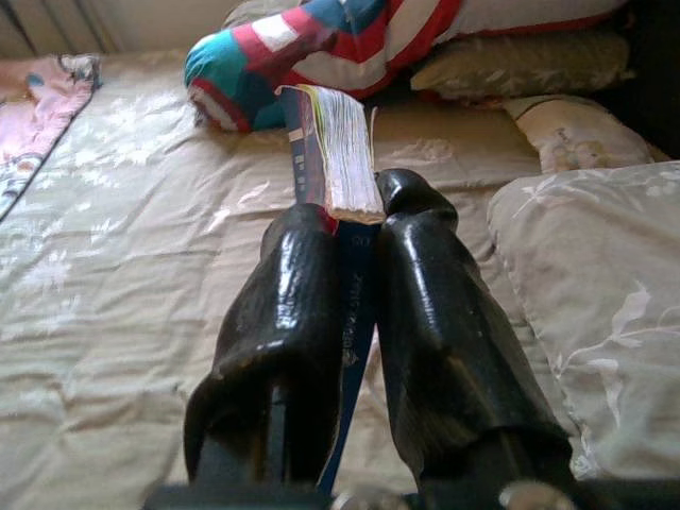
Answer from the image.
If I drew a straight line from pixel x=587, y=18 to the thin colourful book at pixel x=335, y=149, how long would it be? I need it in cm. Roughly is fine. 91
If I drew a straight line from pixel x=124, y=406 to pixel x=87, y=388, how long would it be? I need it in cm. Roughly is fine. 6
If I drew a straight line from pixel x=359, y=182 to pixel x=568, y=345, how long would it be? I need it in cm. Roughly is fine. 40
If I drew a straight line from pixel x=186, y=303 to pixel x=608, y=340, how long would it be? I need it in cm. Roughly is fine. 49
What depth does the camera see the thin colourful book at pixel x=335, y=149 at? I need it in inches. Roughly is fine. 4
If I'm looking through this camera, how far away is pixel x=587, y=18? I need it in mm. 769
